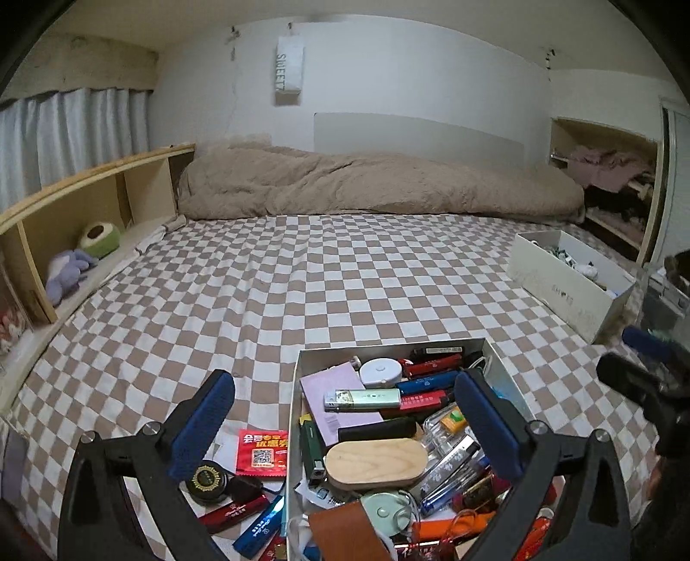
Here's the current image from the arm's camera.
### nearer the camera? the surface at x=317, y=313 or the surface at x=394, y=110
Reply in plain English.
Pretty sure it's the surface at x=317, y=313.

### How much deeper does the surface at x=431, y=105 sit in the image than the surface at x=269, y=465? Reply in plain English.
Just about 0.772 metres.

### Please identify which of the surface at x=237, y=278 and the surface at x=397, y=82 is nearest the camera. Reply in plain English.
That would be the surface at x=237, y=278.

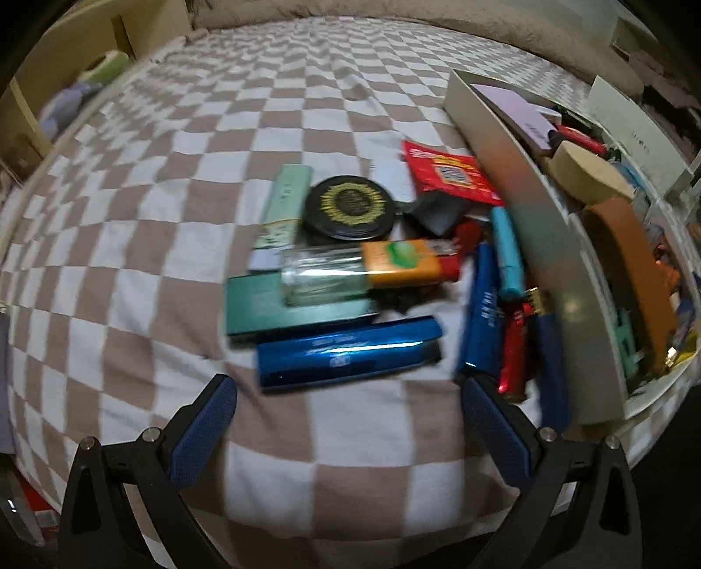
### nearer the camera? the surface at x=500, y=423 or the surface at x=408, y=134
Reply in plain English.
Pretty sure it's the surface at x=500, y=423.

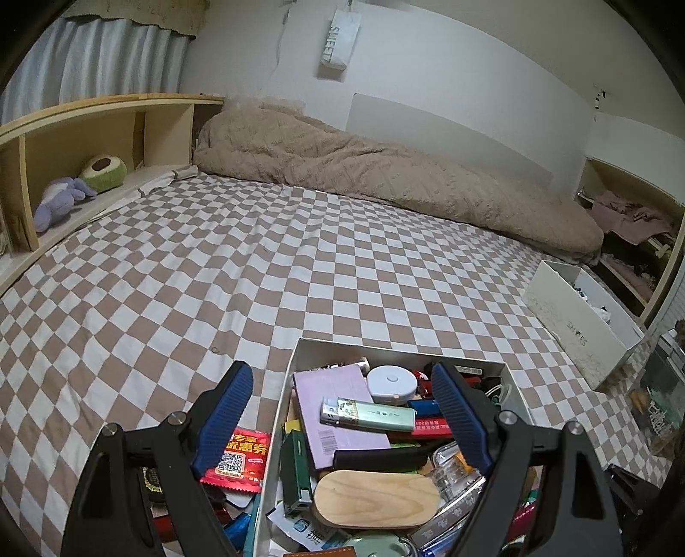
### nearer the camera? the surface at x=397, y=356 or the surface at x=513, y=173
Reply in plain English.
Pretty sure it's the surface at x=397, y=356.

